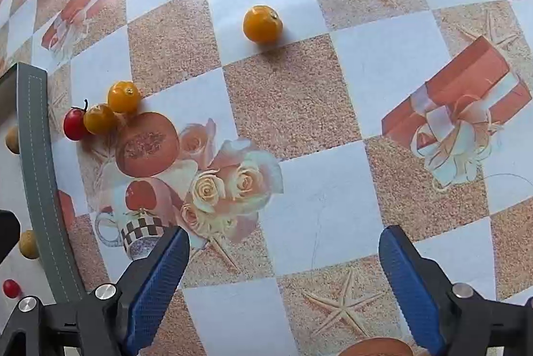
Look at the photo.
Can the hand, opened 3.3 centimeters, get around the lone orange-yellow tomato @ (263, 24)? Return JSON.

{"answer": true}

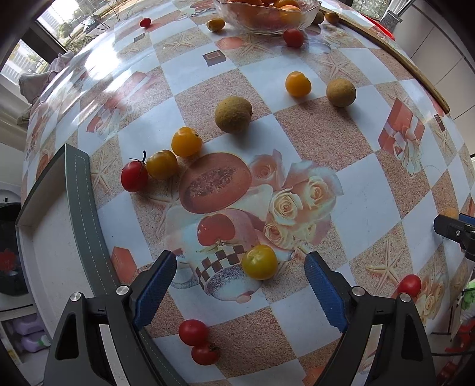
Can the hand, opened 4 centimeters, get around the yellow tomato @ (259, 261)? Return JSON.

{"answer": true}

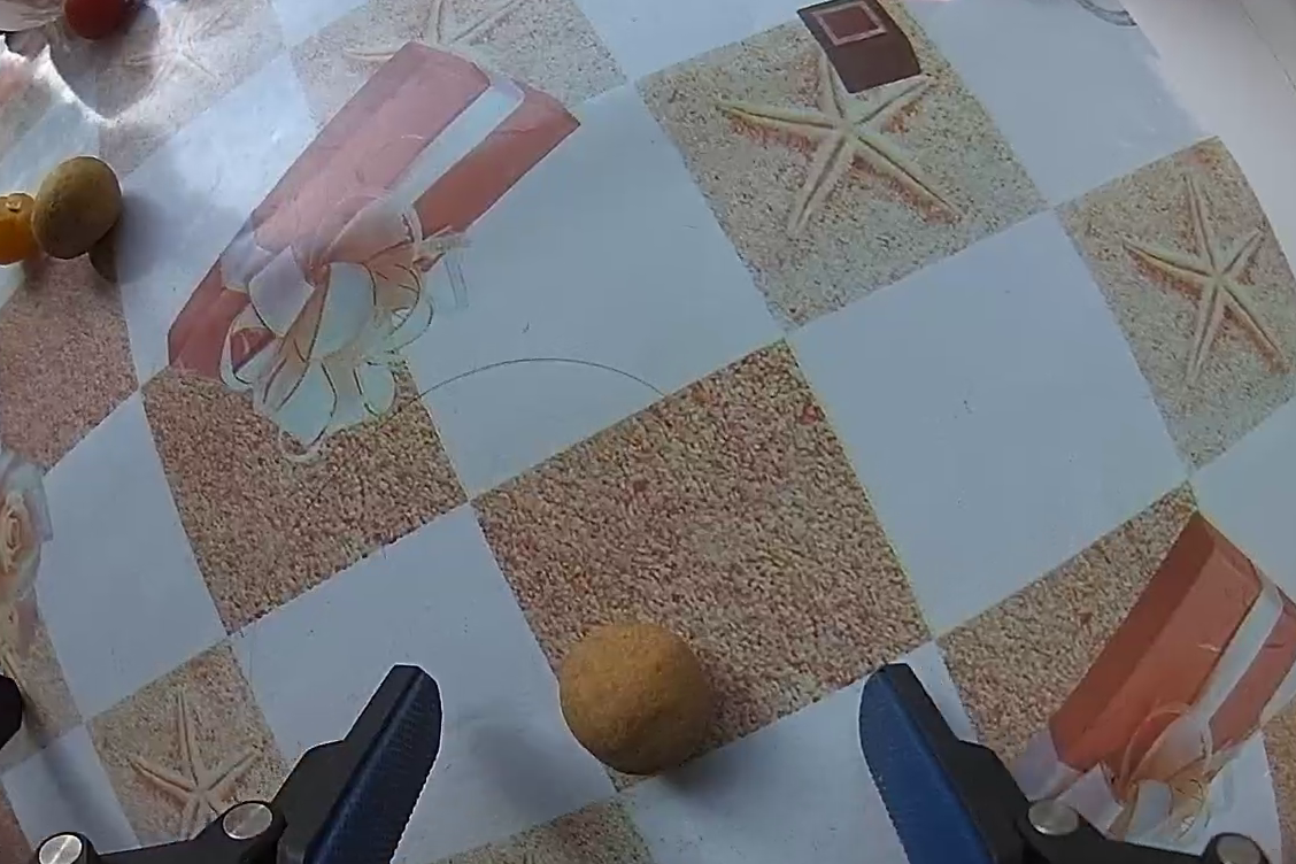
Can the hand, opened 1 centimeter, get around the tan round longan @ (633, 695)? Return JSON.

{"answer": false}

